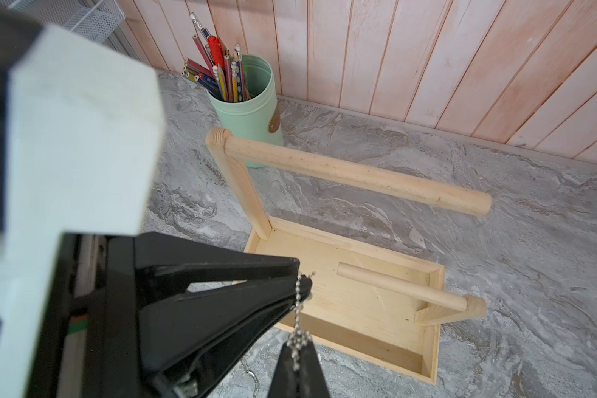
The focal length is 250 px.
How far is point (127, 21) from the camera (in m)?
0.579
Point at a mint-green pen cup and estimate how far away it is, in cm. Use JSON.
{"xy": [251, 117], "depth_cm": 40.1}
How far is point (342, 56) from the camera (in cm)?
47.6
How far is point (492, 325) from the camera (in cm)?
37.8
